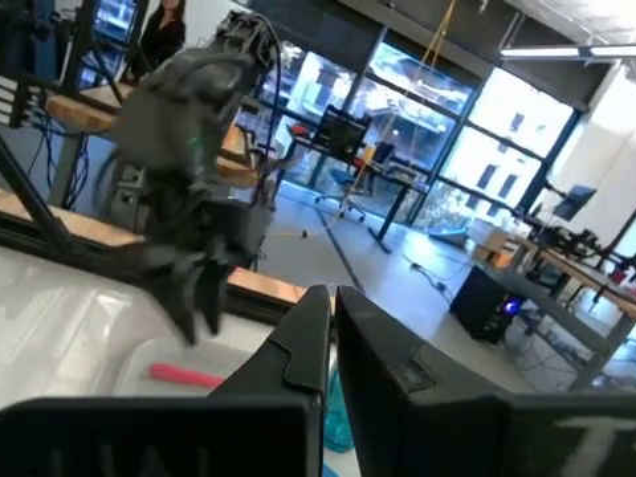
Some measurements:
Estimate how far from the lens the point at [439, 21] is. (in meters) Number only.

4.77

Estimate how far from the lens the point at [506, 28] is. (in meters) Number only.

4.88

Estimate how far from the lens the point at [184, 164] is. (in meters) Number only.

0.36

Estimate how far from the lens the point at [504, 304] is. (in meters) Number only.

3.63

Estimate how far from the lens the point at [168, 131] is. (in meters) Number only.

0.36

Estimate how far from the lens the point at [464, 69] is. (in meters) Number only.

5.00

